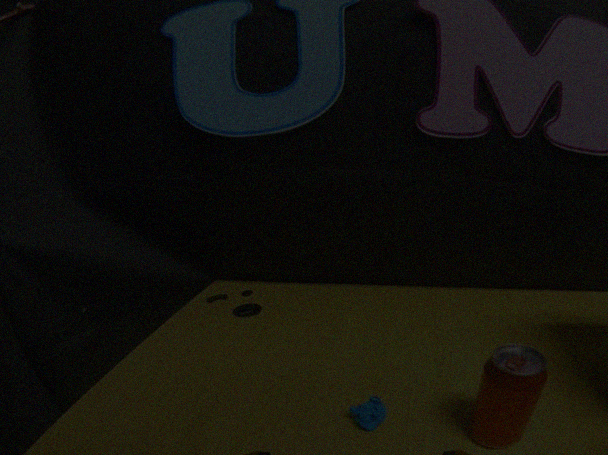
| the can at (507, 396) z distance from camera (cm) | 24.9 |
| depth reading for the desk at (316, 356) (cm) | 46.7 |
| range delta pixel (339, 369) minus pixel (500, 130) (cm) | -7.0 |
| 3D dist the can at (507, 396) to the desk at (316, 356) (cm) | 27.6 |
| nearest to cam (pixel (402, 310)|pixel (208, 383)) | pixel (208, 383) |
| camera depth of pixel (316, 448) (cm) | 29.2 |
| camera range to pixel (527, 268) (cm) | 58.3 |
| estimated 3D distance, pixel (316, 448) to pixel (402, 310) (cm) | 34.6 |
